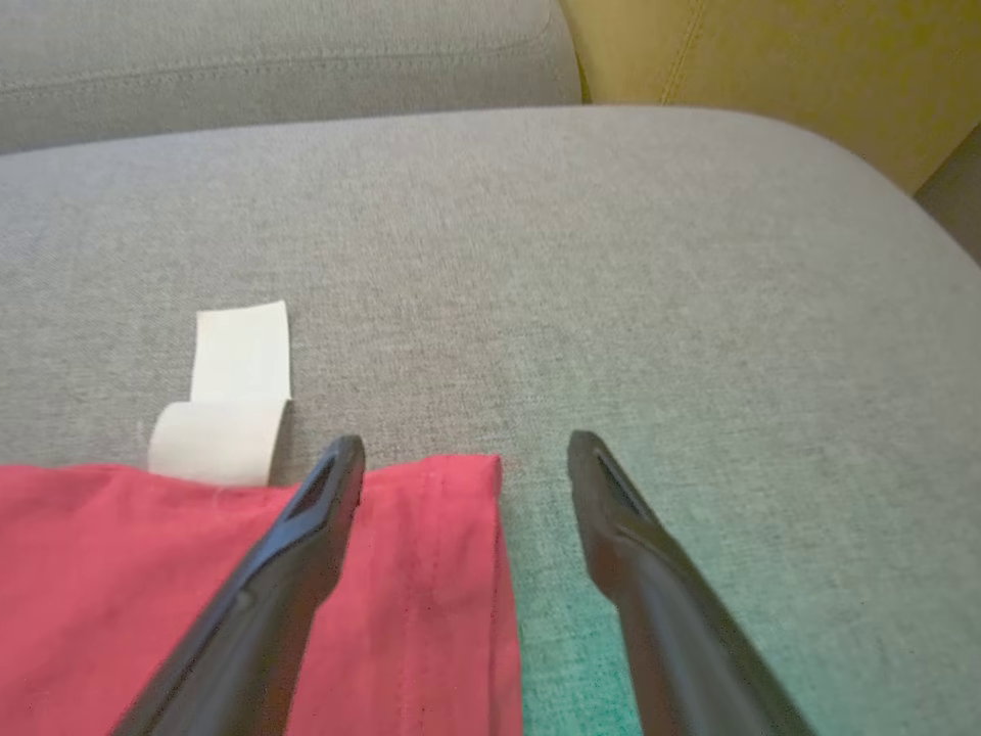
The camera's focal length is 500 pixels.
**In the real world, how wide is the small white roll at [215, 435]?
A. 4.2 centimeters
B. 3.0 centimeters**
B

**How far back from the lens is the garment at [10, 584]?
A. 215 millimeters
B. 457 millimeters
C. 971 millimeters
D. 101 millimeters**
D

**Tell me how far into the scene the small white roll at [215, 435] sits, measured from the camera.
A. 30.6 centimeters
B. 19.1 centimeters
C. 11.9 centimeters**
C

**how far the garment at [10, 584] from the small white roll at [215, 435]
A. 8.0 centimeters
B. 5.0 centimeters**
B

